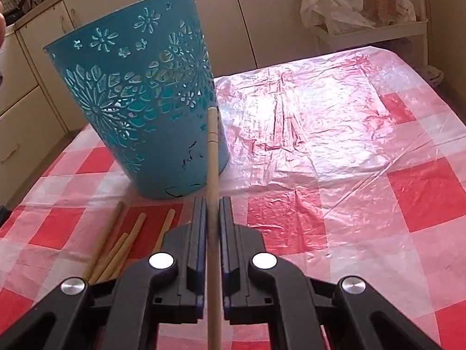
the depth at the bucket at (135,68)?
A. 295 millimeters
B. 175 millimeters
B. 175 millimeters
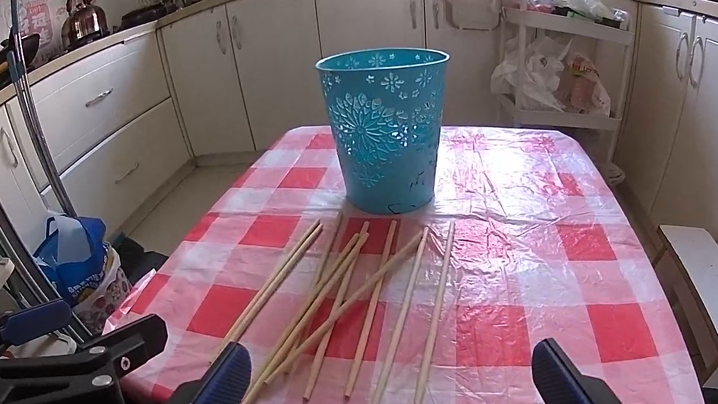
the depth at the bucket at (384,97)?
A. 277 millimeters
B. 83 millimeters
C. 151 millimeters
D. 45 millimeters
A. 277 millimeters
